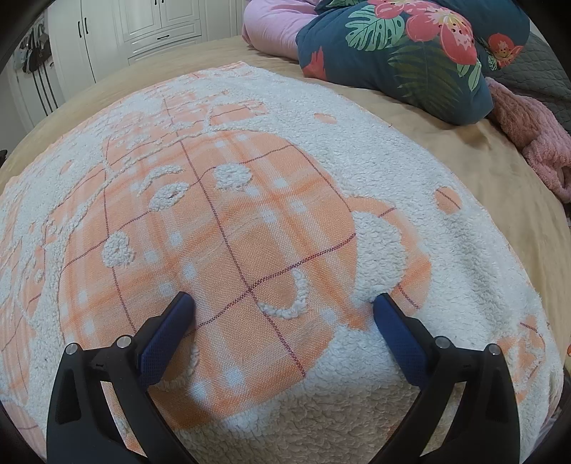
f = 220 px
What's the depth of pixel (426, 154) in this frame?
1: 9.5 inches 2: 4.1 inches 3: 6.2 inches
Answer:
3: 6.2 inches
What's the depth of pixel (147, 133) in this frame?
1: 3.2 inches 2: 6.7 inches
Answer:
2: 6.7 inches
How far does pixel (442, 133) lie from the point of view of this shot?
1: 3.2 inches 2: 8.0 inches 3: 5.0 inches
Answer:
2: 8.0 inches
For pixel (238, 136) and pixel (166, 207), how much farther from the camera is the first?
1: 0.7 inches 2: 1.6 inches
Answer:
2: 1.6 inches
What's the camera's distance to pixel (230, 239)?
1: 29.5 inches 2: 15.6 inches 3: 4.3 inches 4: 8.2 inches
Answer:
3: 4.3 inches
